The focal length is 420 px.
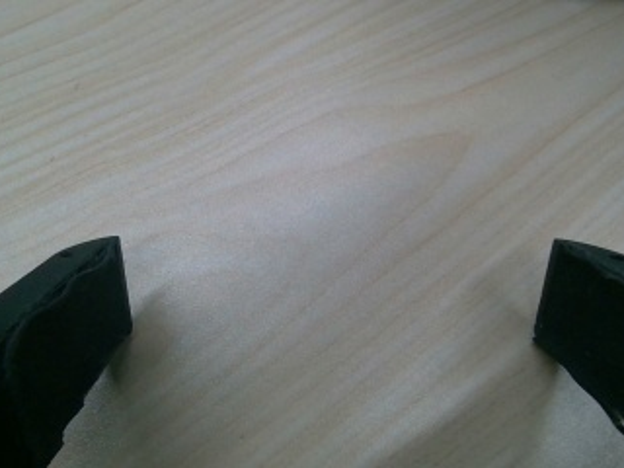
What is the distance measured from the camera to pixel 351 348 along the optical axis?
0.10 m

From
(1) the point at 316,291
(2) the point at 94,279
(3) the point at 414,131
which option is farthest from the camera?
(3) the point at 414,131

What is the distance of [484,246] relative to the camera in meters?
0.11

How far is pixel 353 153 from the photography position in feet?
0.39

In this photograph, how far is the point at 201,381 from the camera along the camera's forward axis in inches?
3.58

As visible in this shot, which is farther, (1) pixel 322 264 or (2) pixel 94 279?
(1) pixel 322 264

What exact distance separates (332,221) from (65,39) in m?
0.11

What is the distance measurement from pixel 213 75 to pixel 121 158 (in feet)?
0.13

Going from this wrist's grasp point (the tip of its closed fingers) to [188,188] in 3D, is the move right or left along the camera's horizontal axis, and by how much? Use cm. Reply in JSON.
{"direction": "left", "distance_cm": 3.8}

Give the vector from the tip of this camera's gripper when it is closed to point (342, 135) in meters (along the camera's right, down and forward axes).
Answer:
(0.004, -0.036, 0.007)

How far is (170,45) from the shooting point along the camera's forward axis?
135 millimetres

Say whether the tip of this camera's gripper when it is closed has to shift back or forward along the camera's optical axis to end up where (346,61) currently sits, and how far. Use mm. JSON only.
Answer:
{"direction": "forward", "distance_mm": 20}

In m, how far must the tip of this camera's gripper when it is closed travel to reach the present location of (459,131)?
0.05

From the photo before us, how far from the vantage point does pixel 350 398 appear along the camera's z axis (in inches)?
3.56

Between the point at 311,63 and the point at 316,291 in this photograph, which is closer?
the point at 316,291

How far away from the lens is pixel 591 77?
133 mm

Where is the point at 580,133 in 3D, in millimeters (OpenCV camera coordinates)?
(76, -29, 123)

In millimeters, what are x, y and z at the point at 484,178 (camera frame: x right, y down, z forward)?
(46, -15, 116)

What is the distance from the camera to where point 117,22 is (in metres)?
0.14

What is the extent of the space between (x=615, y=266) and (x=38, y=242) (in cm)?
12.4

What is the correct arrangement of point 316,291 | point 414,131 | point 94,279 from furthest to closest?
1. point 414,131
2. point 316,291
3. point 94,279

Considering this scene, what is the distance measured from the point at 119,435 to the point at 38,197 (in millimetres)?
66

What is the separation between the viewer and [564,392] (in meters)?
0.09

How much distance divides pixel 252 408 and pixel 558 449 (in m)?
0.06

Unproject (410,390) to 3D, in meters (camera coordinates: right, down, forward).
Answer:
(0.021, 0.034, 0.092)

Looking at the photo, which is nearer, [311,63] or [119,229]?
[119,229]
